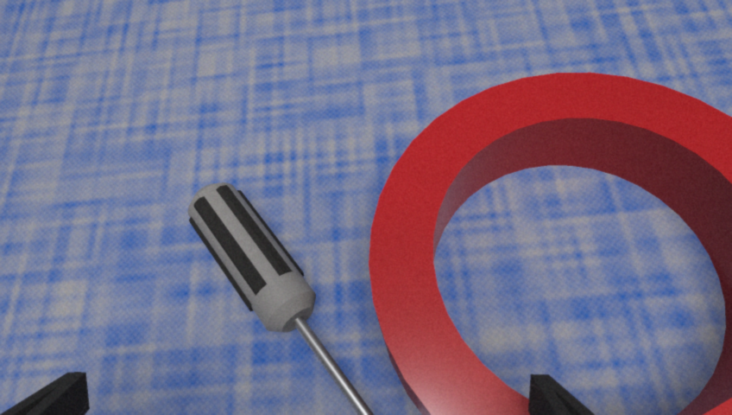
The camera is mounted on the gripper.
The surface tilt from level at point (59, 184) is 0 degrees.
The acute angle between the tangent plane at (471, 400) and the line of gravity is 90 degrees.
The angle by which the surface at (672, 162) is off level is 90 degrees.
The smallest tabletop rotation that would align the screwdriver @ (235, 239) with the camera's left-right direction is 52 degrees.
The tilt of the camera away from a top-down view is 28 degrees.
